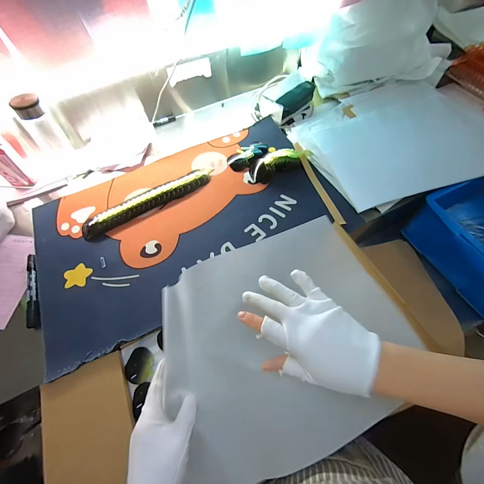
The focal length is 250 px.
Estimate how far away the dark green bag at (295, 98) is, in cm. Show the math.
Opposite edges: (313, 82), (282, 120)
True size parallel to the image plane ≈ 14.5 cm
Apparent size = √((313 − 282)² + (120 − 82)²) = 49 px
Depth = focal length × true size ÷ apparent size = 250 × 14.5 ÷ 49 = 74.0 cm
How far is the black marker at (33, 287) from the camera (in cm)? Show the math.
Opposite edges: (33, 255), (33, 329)
True size parallel to the image plane ≈ 15.6 cm
Apparent size = 329 − 255 = 74 px
Depth = focal length × true size ÷ apparent size = 250 × 15.6 ÷ 74 = 52.7 cm
